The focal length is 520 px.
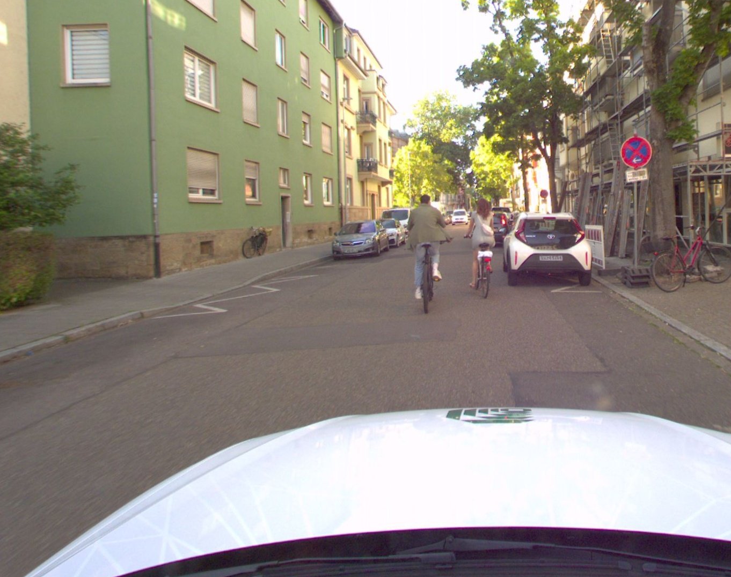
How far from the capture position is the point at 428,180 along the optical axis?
6451cm

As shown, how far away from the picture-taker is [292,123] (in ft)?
80.4

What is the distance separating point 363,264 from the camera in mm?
17631

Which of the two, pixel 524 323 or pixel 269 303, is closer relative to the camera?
pixel 524 323

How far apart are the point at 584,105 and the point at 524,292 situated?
17.5 m

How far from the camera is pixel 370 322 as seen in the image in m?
7.84

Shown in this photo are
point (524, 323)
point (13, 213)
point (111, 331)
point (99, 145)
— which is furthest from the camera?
point (99, 145)

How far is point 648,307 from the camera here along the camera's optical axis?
24.6 ft

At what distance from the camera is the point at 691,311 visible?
687 cm

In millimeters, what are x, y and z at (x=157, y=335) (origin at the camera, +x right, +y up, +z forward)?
(-2889, -601, 8634)

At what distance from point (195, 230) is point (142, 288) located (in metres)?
3.66

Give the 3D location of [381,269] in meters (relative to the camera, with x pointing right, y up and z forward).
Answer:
(0.57, 0.59, 15.78)

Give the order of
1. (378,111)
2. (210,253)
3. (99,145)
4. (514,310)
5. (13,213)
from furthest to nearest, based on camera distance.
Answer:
(378,111) > (210,253) > (99,145) > (13,213) > (514,310)

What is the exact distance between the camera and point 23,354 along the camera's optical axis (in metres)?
8.14

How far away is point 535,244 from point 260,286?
7.32 meters

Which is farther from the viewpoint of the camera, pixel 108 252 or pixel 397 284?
pixel 108 252

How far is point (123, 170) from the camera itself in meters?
14.8

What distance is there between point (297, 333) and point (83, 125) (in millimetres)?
10807

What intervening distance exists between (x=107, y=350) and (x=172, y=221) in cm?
863

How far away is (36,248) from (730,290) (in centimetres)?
1234

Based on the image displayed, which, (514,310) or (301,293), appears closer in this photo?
(514,310)

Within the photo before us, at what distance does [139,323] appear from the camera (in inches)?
397

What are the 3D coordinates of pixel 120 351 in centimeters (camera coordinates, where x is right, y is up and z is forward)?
(-298, -72, 767)
